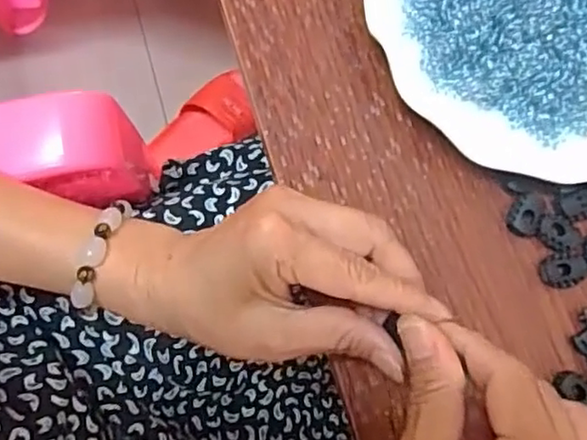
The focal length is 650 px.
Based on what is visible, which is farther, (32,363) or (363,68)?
(32,363)

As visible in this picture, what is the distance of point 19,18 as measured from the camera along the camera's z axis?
32.53 inches

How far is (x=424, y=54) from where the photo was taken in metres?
0.334

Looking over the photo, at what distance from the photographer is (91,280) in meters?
0.305

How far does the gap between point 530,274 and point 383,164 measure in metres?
0.096

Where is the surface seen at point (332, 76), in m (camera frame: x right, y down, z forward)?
(0.021, -0.079, 0.349)

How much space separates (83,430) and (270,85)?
0.743 ft

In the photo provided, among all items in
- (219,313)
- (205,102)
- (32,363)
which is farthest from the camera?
(205,102)

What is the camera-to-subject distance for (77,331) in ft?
1.358

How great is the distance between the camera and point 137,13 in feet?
2.934

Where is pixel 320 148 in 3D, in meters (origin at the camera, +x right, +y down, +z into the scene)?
(0.014, -0.039, 0.347)

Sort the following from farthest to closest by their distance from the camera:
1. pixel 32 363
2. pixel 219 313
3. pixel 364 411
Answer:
1. pixel 32 363
2. pixel 364 411
3. pixel 219 313

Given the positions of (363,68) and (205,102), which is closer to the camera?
(363,68)

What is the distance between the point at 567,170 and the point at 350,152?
11.2 centimetres

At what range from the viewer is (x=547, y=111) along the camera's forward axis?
1.097ft

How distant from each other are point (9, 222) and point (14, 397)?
11.7 centimetres

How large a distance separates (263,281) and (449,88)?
0.146m

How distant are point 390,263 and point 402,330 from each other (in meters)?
0.030

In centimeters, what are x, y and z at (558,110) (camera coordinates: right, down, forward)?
(13.8, -5.8, 33.5)

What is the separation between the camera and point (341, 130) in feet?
1.142

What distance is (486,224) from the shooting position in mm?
352

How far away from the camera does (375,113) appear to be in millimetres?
349
